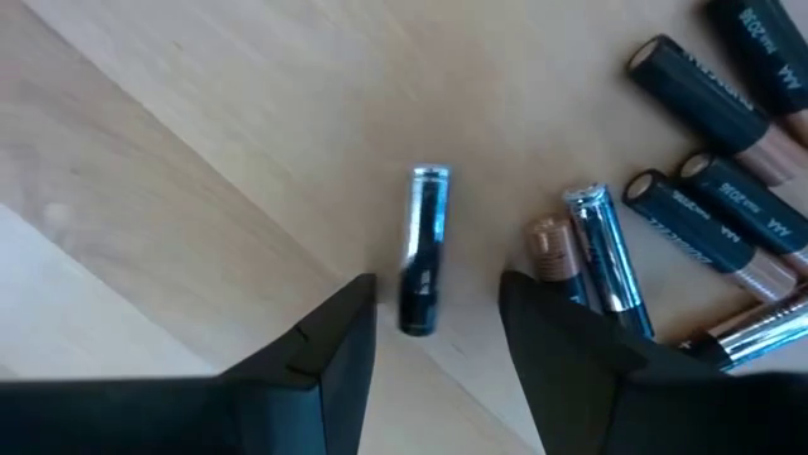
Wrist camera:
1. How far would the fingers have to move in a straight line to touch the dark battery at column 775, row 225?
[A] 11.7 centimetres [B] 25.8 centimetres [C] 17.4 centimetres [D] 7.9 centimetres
D
